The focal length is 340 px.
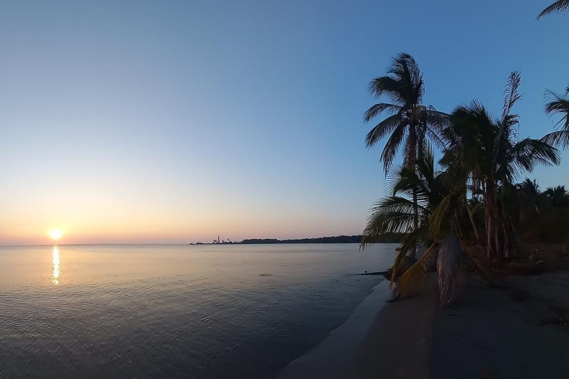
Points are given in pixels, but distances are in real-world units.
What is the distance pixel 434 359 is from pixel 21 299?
22.3 meters

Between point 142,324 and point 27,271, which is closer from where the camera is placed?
point 142,324

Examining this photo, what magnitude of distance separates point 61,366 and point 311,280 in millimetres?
20077

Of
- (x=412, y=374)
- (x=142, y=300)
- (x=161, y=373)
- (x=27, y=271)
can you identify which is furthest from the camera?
(x=27, y=271)

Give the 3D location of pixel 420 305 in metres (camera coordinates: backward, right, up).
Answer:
(-12.75, 5.17, -4.40)

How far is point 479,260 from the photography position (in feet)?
58.4

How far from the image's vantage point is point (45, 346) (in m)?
10.5

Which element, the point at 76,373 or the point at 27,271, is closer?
the point at 76,373

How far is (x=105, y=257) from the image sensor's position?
76.9m

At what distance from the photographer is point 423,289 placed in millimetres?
16016

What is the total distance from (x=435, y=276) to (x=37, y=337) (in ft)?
63.1

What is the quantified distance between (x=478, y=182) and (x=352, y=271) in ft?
65.4

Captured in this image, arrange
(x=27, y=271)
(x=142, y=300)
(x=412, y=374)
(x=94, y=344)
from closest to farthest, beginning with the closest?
(x=412, y=374), (x=94, y=344), (x=142, y=300), (x=27, y=271)

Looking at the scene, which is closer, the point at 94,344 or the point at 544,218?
the point at 94,344

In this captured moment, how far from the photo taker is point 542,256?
19.6 metres

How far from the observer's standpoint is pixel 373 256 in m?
65.8

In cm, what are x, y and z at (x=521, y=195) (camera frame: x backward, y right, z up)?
(-2342, 1649, -42)

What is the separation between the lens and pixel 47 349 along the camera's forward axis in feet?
33.6

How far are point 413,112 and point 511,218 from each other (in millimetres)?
8765

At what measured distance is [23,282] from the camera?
2794 centimetres

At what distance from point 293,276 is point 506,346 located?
2350 cm

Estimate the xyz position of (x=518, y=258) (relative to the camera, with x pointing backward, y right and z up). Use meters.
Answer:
(-19.61, 13.62, -4.00)

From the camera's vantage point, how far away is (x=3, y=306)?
17000 millimetres
